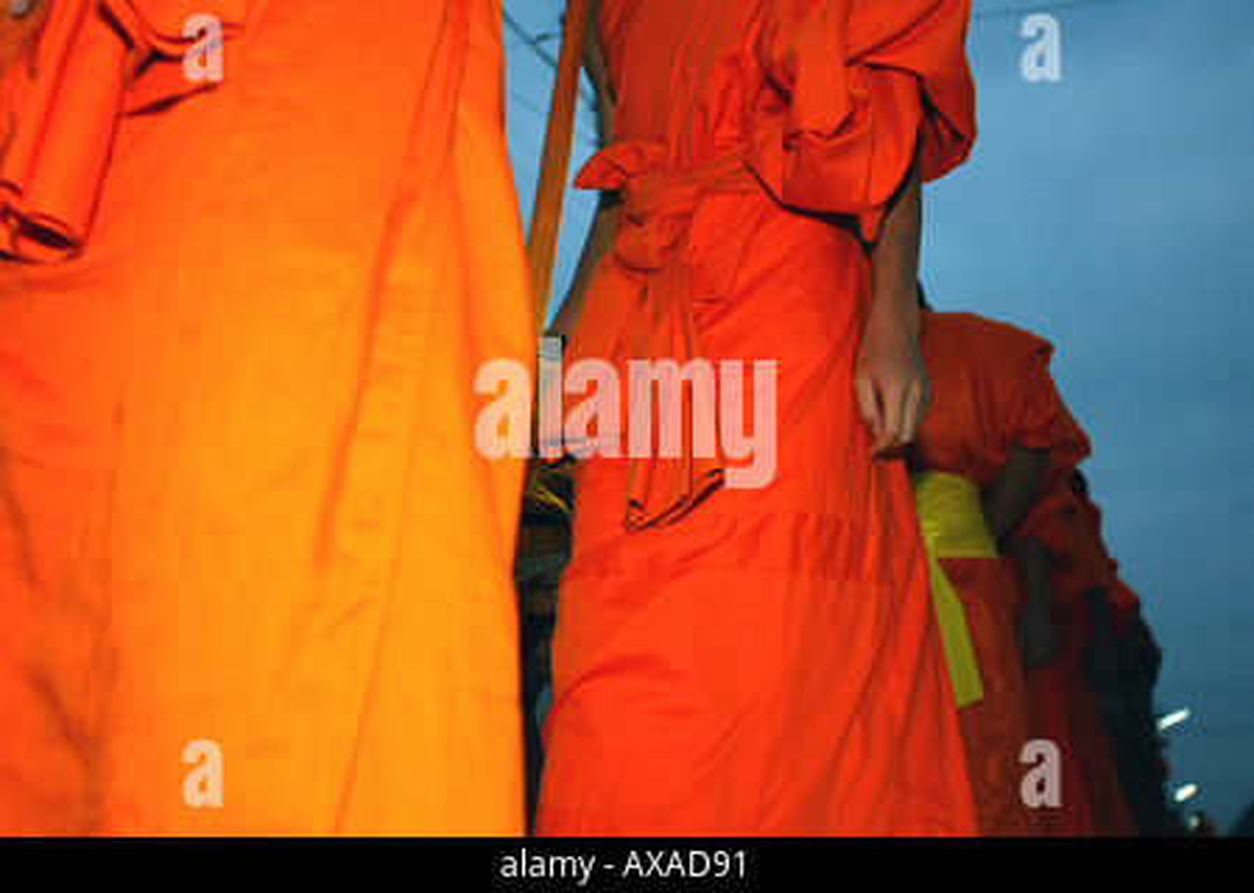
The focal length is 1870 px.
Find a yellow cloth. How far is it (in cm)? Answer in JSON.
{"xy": [953, 542], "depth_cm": 369.0}
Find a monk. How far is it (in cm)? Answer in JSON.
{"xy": [981, 517], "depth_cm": 377.7}
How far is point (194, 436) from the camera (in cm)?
199.1
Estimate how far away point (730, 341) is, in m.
2.446
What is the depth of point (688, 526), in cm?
237.3
